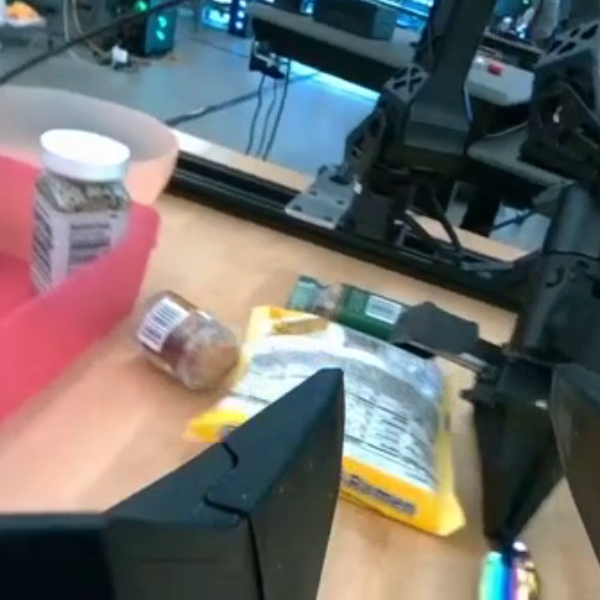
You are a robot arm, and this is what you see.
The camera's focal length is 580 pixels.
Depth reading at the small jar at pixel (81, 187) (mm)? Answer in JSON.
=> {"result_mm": 322}
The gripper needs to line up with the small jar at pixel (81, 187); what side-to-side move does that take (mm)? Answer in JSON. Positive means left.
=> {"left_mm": 183}
